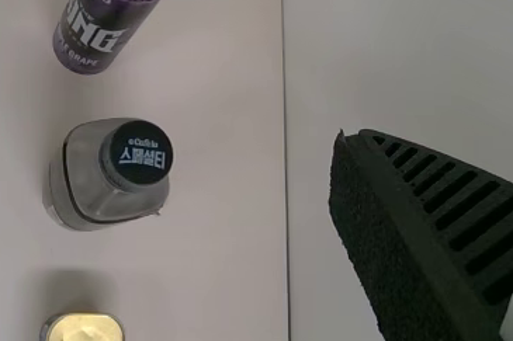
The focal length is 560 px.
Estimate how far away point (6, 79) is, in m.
0.461
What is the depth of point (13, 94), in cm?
46.0
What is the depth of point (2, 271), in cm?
42.0
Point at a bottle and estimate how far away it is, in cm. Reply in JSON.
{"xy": [111, 177], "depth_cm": 31.4}
